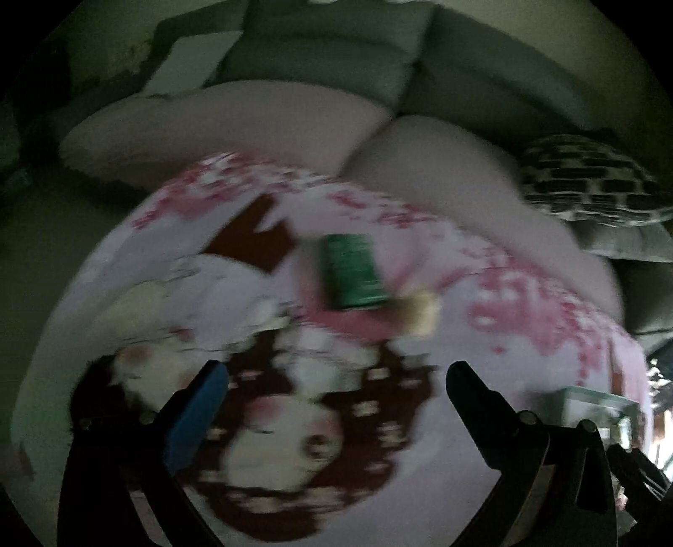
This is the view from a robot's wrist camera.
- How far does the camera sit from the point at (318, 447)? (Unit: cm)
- Roughly 16.2cm.
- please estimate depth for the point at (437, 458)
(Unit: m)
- Depth: 0.162m.
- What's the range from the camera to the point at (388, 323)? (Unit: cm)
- Approximately 22.5cm.
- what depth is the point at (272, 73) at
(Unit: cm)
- It's roughly 66.9cm from the lens.
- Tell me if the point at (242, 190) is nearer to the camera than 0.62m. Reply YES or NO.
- YES
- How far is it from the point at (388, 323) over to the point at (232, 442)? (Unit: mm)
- Roughly 163mm.
